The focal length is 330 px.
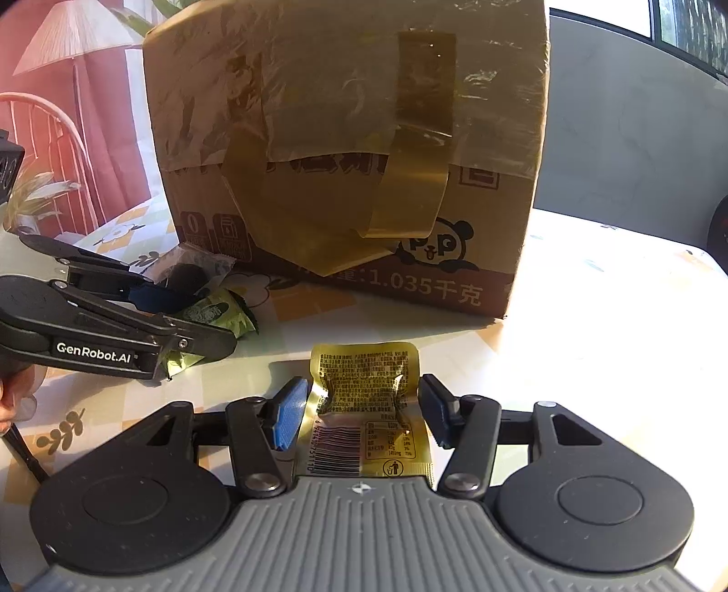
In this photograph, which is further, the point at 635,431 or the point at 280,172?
the point at 280,172

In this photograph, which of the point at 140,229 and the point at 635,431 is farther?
the point at 140,229

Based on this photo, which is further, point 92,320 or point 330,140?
point 330,140

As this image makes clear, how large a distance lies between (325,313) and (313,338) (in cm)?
2.4

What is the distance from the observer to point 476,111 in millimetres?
138

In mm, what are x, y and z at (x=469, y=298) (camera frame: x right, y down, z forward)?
(67, -1, 203)

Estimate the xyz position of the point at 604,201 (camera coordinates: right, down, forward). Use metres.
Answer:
(1.051, -0.432, 1.150)

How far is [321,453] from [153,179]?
640mm

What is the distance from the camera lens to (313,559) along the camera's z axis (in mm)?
38

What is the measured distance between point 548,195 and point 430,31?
1395 mm

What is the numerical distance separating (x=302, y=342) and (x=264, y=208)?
0.08m

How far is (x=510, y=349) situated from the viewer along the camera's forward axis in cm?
18.7

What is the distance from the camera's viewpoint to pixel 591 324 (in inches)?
7.74

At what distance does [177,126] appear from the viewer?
20.5cm

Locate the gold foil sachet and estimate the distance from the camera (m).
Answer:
(364, 392), 0.140 m

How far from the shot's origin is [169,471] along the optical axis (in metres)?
0.05

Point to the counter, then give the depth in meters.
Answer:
(592, 319), 0.200 meters

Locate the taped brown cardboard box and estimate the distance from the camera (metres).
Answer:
[346, 137], 0.169 metres

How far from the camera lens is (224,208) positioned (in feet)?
0.77

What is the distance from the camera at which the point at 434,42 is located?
0.406 feet
